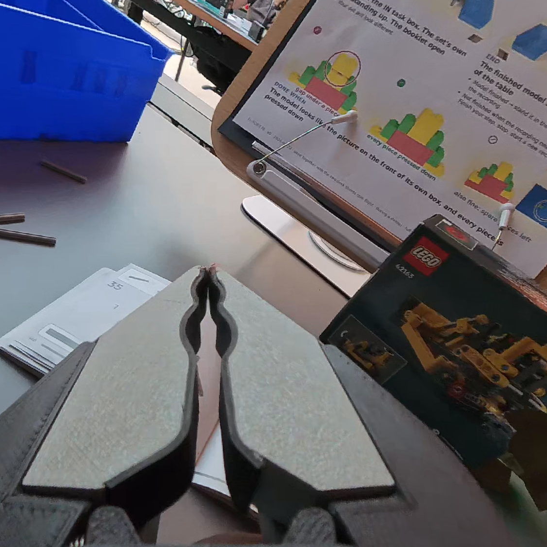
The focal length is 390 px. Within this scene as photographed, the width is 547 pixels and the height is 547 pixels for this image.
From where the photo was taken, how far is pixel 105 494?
0.057 meters

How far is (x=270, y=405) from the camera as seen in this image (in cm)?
7.8

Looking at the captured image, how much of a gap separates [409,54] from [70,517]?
1.341 ft

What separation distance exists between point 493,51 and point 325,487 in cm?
40.2

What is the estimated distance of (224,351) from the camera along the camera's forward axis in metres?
0.113

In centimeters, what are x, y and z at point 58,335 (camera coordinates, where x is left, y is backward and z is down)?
(11.5, -19.1, 3.3)

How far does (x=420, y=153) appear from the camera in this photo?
14.37 inches

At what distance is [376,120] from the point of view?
14.53 inches

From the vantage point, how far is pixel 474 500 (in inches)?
2.60

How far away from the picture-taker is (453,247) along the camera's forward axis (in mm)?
269

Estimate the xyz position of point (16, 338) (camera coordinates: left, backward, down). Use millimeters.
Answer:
(134, -182, 34)

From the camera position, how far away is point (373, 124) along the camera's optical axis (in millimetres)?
369

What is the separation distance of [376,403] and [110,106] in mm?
395

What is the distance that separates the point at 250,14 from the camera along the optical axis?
253.0cm

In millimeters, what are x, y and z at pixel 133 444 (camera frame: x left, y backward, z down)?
(26, -65, 31)
